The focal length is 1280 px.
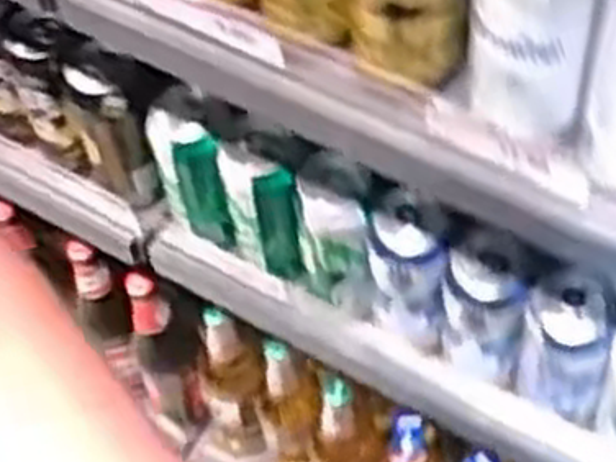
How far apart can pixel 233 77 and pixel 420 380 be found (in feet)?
1.221

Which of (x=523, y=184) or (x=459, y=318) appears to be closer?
(x=523, y=184)

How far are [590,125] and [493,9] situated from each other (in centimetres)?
9.6

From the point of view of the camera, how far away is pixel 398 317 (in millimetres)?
1033

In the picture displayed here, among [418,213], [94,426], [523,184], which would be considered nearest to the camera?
[94,426]

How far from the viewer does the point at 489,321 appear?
935 mm

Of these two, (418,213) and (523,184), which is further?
(418,213)

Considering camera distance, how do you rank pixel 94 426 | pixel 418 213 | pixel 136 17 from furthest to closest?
pixel 418 213 > pixel 136 17 > pixel 94 426

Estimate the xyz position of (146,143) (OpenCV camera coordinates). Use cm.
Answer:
(-13.2, -7.2, 105.1)

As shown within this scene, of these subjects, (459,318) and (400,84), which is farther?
(459,318)

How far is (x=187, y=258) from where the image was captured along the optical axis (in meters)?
1.146

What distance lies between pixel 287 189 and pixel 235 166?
0.147ft

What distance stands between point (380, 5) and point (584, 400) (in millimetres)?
416

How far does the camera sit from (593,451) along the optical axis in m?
1.016

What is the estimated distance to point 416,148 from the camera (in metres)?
0.770

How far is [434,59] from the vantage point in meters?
0.750

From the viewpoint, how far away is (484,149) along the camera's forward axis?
731mm

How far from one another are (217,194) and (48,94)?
0.176 meters

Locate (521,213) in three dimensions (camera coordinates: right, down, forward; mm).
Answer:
(126, -10, 748)

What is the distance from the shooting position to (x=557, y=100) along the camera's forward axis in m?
0.695

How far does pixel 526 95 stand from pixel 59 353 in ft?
1.233

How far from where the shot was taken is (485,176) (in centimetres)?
74.3

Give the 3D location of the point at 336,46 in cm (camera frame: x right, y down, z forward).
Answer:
(1.8, -11.2, 77.1)
